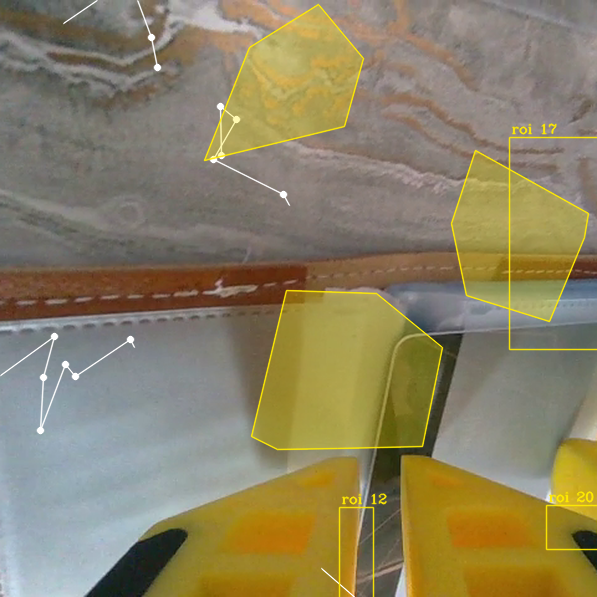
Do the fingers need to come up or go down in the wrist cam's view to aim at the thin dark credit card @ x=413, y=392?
up
